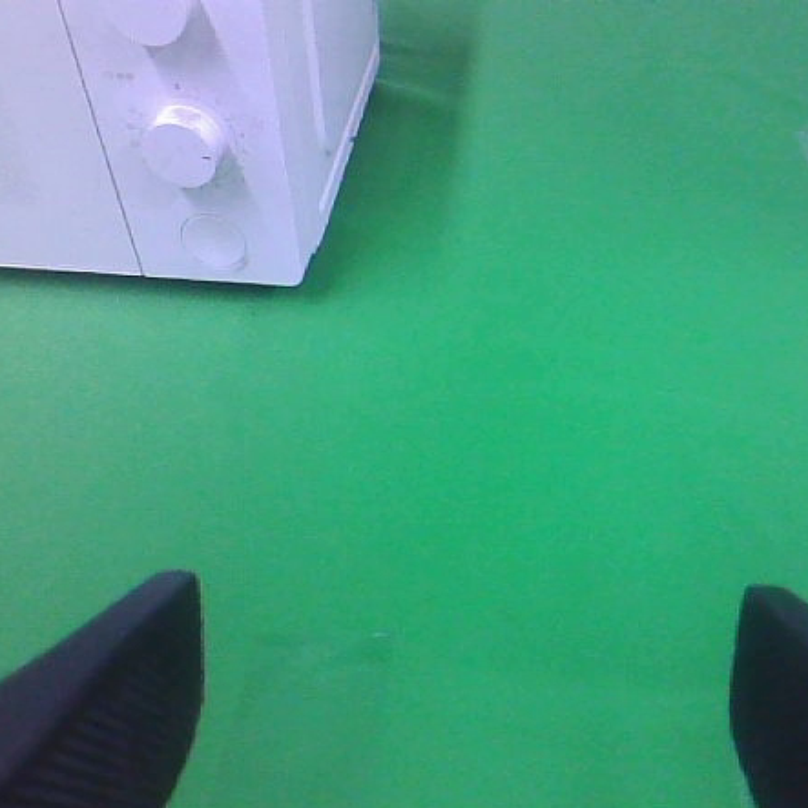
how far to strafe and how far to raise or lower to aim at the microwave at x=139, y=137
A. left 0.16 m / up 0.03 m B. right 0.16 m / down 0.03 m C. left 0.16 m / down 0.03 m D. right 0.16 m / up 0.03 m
A
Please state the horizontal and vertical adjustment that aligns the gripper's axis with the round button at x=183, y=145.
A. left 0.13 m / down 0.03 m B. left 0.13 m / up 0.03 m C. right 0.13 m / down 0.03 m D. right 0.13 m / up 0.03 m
B
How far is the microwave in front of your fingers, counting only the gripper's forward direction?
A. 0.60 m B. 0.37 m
B
